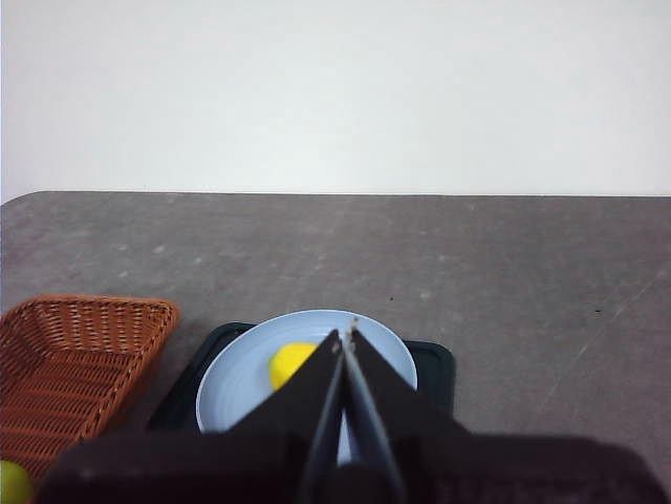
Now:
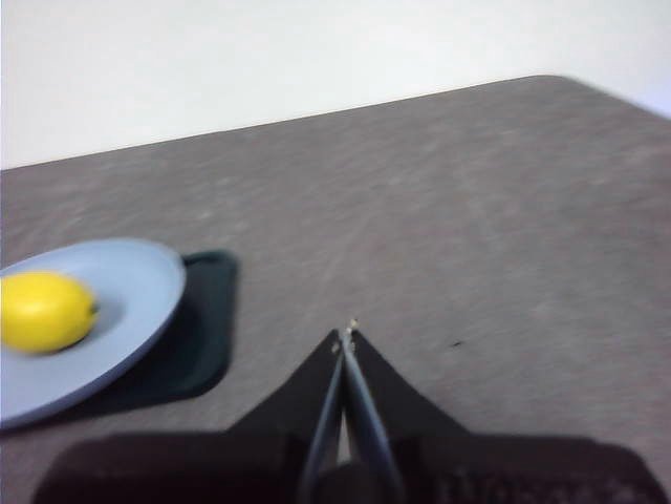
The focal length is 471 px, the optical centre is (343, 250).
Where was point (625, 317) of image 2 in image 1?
out of view
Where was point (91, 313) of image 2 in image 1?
hidden
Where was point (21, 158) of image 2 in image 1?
[275, 186]
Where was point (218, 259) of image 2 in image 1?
[438, 355]
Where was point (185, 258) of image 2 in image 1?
[407, 344]
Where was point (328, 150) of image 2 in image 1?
[549, 247]
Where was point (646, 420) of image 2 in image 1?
out of view
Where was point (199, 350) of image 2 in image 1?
hidden
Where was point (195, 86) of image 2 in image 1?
[430, 153]
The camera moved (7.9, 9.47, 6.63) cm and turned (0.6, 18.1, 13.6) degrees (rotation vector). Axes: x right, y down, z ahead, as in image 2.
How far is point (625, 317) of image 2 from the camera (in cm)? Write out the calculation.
Same point in image 1: out of view, so can't triangulate
Depth ≈ 31.7 cm
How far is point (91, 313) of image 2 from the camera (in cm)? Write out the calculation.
Same point in image 1: hidden, so can't triangulate
Depth ≈ 33.6 cm
